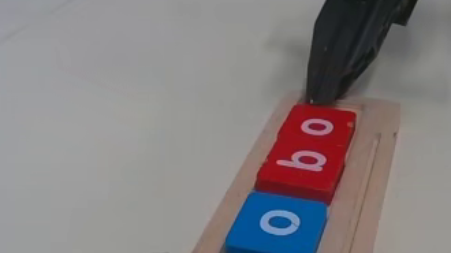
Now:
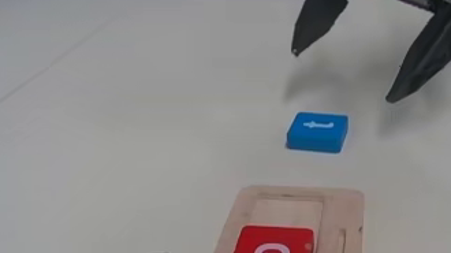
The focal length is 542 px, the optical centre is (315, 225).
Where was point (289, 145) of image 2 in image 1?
hidden
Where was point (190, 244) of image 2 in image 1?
[234, 135]
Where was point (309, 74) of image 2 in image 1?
out of view
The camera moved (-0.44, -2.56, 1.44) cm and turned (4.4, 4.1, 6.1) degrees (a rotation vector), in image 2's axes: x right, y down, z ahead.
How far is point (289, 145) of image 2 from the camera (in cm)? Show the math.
In image 1: hidden, so can't triangulate
Depth by eye ≈ 30.3 cm
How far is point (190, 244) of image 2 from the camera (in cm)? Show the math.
In image 1: (234, 135)
Lens distortion: small
Without the rotation = (234, 135) rotated by (-4.4, -4.1, -6.1) degrees = (188, 187)
Parallax in y = 187 - 244 = -57 px
Pixels from centre = 187 - 225 = -38 px
Depth = (focal length · move down - pixels from centre · move ahead) / parallax = (542 · (-2.56) - (-38) · 1.44) / (-57) = (-1387.52 - (-54.72)) / (-57) = -1332.8 / (-57) = 23.4 cm
